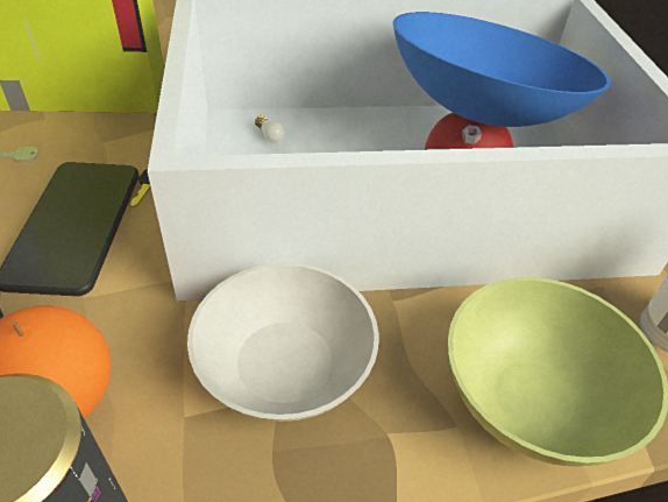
What is the range offset of the bowl at (497, 61) behind the phone at (69, 231)?
Around 0.077 m.
What's the depth of the spot at pixel (397, 79) in this frame?
Around 0.598 m.
How far into the scene is the spot at pixel (565, 216), counting from the camera?
Around 0.411 m.
Which is the far one, the spot at pixel (199, 189) or the spot at pixel (651, 19)?
The spot at pixel (651, 19).
Is the spot at pixel (356, 57) more remote from the camera than the spot at pixel (338, 340)? Answer yes or no.
Yes.
Work out how far the spot at pixel (193, 438) is from the camera's viewpoint.
Around 0.358 m.
